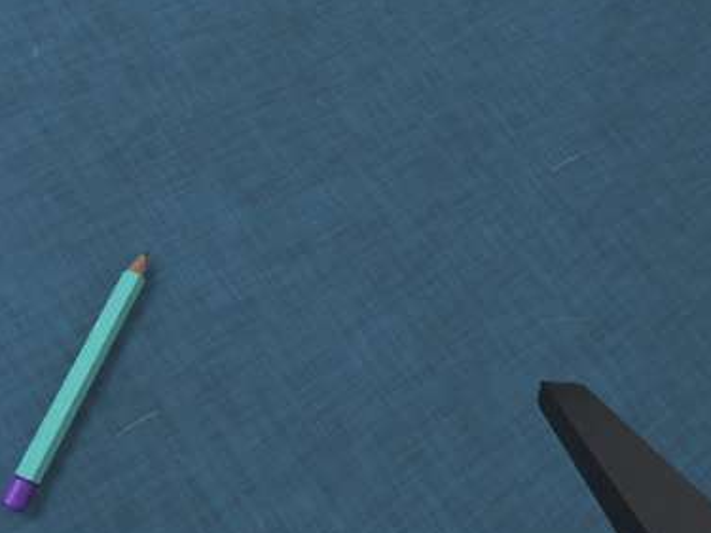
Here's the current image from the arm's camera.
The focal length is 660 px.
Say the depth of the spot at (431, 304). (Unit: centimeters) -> I'd estimate 25.1 cm.
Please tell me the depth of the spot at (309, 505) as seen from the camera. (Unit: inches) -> Approximately 8.3 in.
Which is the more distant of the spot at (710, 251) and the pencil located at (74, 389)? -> The more distant is the spot at (710, 251).
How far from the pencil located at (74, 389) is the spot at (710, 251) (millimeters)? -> Approximately 258 mm.
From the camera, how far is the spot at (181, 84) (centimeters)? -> Maybe 25.5 cm.
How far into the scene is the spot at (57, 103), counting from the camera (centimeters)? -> The spot at (57, 103) sits about 23.7 cm away.
